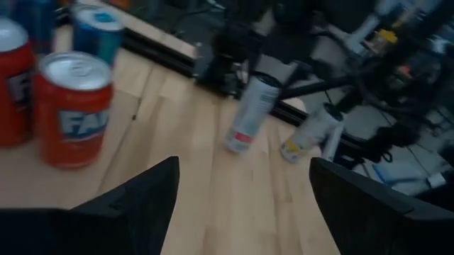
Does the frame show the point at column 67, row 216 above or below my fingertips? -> In the frame, the point at column 67, row 216 is below the fingertips.
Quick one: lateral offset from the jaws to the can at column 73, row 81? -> Best guess: 145 millimetres to the left.
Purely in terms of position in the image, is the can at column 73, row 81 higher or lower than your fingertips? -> In the image, the can at column 73, row 81 appears higher than the fingertips.
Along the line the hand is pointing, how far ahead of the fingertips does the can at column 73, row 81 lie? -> The can at column 73, row 81: 102 millimetres.
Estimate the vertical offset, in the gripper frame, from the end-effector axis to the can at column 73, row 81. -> Around 27 millimetres up, I think.
